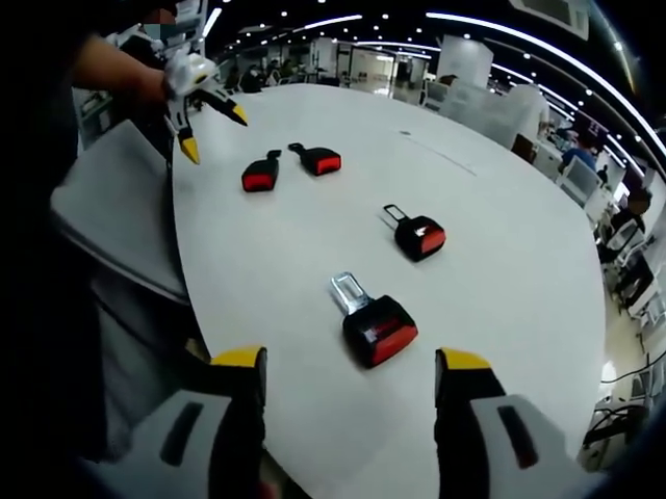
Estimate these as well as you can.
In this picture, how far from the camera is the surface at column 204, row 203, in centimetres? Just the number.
29.2
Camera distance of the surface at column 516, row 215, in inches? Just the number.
13.4
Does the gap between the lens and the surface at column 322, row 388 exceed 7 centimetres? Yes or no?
Yes.
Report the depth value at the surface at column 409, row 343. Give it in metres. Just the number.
0.179
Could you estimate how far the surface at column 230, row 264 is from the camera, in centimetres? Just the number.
22.1
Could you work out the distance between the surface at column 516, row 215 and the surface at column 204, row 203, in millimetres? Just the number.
576
